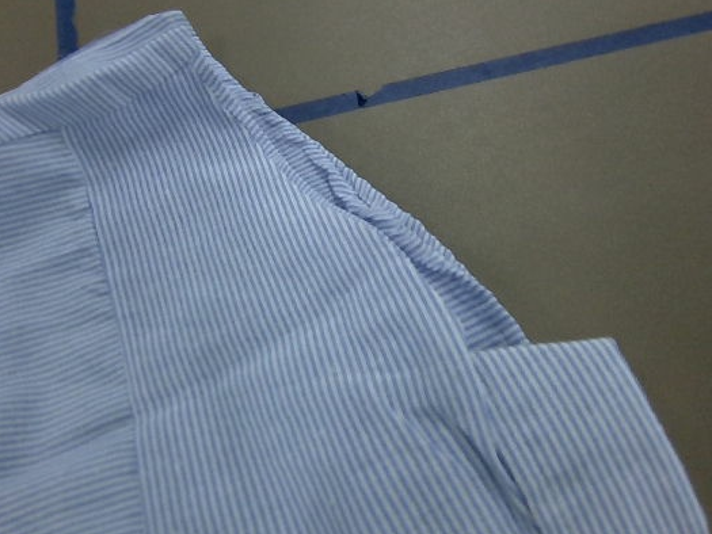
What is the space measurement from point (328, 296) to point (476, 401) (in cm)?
6.3

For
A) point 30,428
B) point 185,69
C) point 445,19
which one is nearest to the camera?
point 30,428

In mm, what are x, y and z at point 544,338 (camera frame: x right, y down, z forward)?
(67, 25, 223)

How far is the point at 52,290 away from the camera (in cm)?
23.6

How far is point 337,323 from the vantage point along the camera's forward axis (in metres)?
0.214

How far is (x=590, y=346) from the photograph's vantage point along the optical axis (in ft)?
0.632

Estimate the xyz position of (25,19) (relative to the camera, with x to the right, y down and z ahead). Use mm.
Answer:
(-160, -120, 301)

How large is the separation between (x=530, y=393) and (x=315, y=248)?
89 millimetres

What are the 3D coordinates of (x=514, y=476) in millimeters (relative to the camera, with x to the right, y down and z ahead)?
(46, 61, 185)

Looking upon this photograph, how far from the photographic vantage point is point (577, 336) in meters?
0.221

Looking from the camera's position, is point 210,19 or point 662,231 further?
point 210,19

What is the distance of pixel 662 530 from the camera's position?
0.180 meters

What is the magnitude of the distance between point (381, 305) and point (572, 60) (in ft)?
0.483

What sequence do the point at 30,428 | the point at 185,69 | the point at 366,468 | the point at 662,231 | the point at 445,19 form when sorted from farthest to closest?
the point at 445,19 → the point at 185,69 → the point at 662,231 → the point at 30,428 → the point at 366,468

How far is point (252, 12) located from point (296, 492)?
0.215m

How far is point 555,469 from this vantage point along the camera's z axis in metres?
0.184

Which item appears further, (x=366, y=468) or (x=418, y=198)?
(x=418, y=198)

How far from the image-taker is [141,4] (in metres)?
0.300

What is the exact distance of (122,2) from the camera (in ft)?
0.990

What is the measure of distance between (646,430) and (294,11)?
230 mm

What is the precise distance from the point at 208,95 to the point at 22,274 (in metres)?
0.100

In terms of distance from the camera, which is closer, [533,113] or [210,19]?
[533,113]

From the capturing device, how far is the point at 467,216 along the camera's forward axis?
24.4cm
